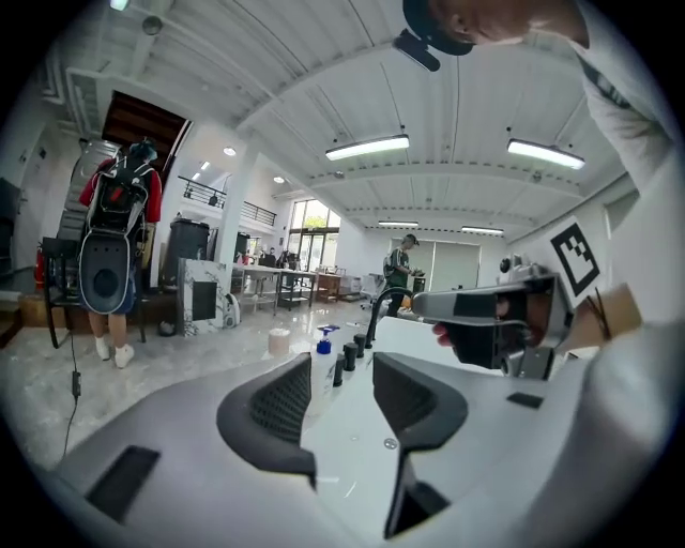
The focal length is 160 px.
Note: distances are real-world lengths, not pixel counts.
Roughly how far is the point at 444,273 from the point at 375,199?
3.530 metres

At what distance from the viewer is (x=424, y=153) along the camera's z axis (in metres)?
2.120

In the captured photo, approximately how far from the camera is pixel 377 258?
5336mm

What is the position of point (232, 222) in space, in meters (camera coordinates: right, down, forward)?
(-1.597, -0.764, 2.071)

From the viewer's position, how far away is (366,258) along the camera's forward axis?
17.956 feet

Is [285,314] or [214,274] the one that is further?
[285,314]

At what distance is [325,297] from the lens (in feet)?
14.980

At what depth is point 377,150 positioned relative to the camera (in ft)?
6.286

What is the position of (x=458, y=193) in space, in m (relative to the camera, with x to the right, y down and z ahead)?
(2.645, -1.813, 2.936)

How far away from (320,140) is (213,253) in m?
2.556

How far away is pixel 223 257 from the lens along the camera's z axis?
6.630 ft

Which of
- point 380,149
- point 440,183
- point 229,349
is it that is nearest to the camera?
point 229,349

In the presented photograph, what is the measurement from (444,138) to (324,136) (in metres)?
1.834

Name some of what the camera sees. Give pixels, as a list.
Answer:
- backpack (117, 237)
- pump bottle (322, 348)
- pink bottle (278, 340)

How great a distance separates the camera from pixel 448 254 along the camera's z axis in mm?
5070

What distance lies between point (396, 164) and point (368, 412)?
3.404 m

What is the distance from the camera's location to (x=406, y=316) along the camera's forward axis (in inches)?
137.91

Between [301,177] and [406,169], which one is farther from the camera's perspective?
[301,177]
